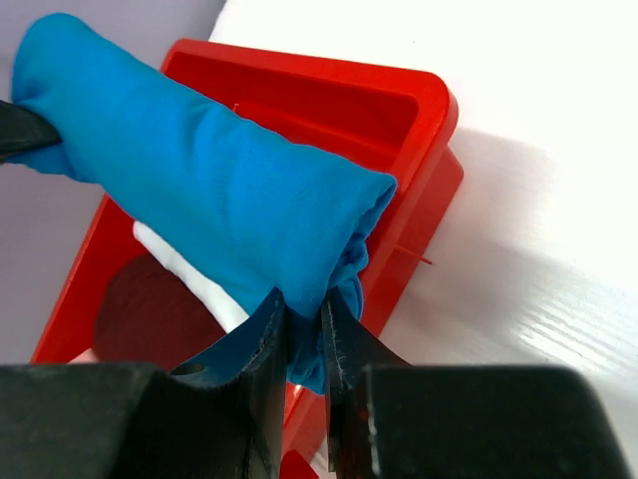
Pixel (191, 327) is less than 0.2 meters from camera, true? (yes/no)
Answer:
No.
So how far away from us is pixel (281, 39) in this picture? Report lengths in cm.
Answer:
Around 38.5 centimeters.
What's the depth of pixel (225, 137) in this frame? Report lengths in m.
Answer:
Around 0.155 meters.
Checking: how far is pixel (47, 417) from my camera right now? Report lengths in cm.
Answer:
Around 3.1 centimeters.
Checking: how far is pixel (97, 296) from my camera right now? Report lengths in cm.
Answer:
Around 38.7 centimeters.
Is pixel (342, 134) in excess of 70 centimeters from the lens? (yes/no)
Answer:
No.
